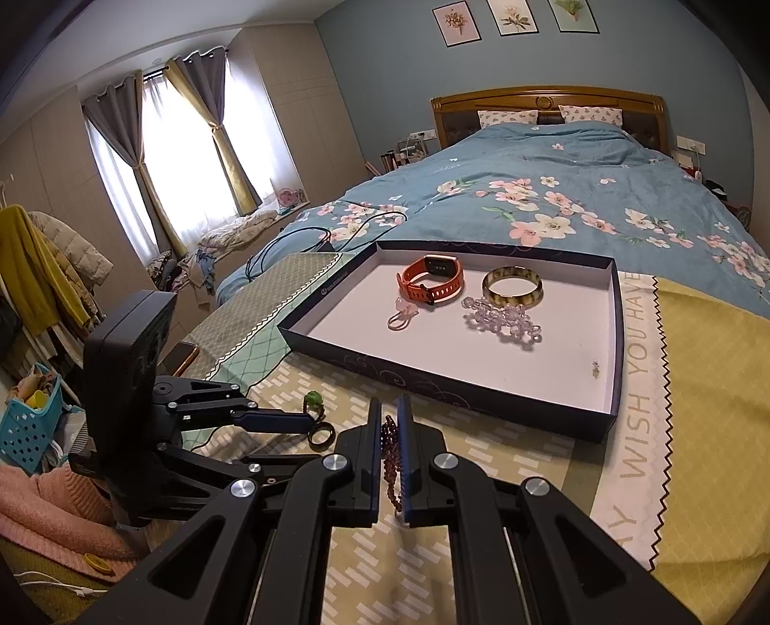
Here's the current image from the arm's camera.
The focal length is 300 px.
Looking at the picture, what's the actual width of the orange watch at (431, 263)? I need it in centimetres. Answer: about 7.1 centimetres
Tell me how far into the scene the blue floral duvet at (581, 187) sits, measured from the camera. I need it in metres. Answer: about 0.678 metres
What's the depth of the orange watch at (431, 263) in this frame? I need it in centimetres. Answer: about 32.6 centimetres
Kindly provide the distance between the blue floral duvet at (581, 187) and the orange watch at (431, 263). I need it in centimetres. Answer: about 74.3 centimetres
